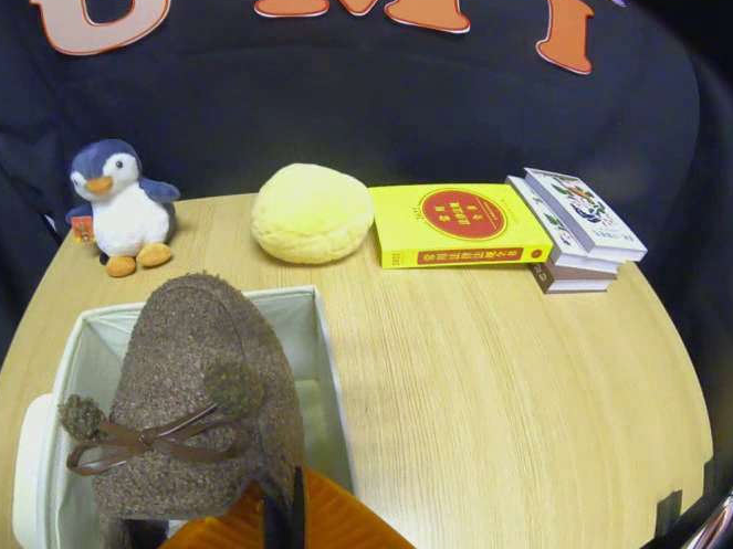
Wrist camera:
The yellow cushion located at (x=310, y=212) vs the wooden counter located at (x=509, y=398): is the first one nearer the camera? No
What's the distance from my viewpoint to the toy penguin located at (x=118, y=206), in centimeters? About 41 centimeters from the camera.
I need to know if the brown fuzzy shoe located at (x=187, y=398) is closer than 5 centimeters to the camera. No
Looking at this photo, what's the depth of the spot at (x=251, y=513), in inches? That's 3 inches.
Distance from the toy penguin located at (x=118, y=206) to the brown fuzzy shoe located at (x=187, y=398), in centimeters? Approximately 44 centimeters.
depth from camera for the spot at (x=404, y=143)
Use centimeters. The depth is 68 centimeters.
